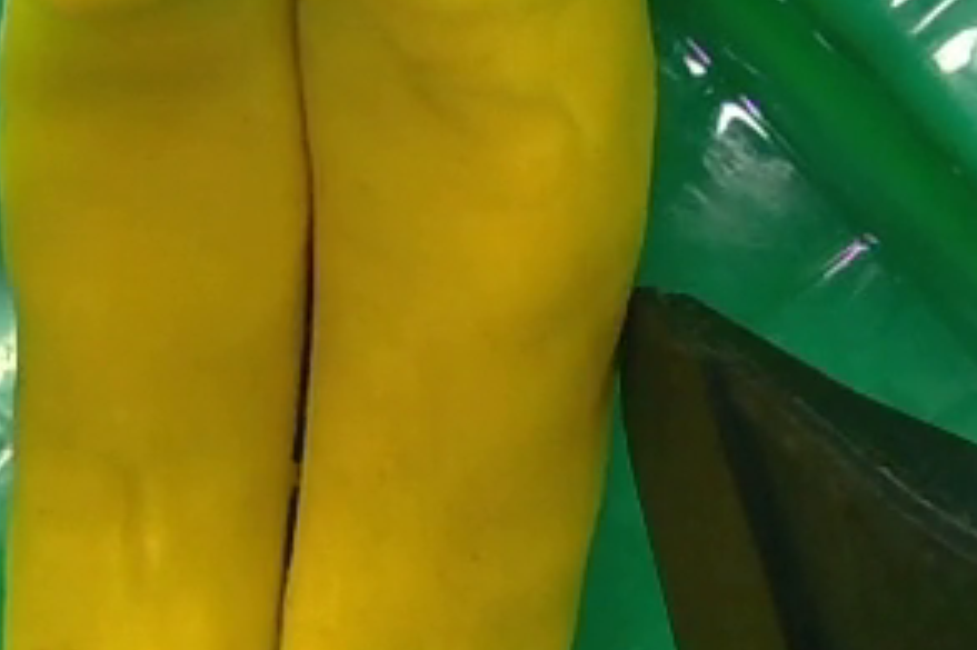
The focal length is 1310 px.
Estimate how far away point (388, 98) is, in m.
0.123
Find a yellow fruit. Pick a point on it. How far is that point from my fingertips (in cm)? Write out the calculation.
Where the fingertips would meet: at (252, 334), depth: about 14.9 cm
Yellow fruit: at (148, 95), depth: about 12.3 cm
Forward = object depth - fingertip depth = 12.3 - 14.9 = -2.6 cm
Right of the fingertips: about -0.9 cm
Down from the fingertips: about -2.6 cm
Total distance = sqrt(forward^2 + right^2 + down^2) = sqrt((-2.6)^2 + (-0.9)^2 + (-2.6)^2) = 3.8 cm
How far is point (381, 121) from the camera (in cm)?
12.5
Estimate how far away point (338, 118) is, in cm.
12.6
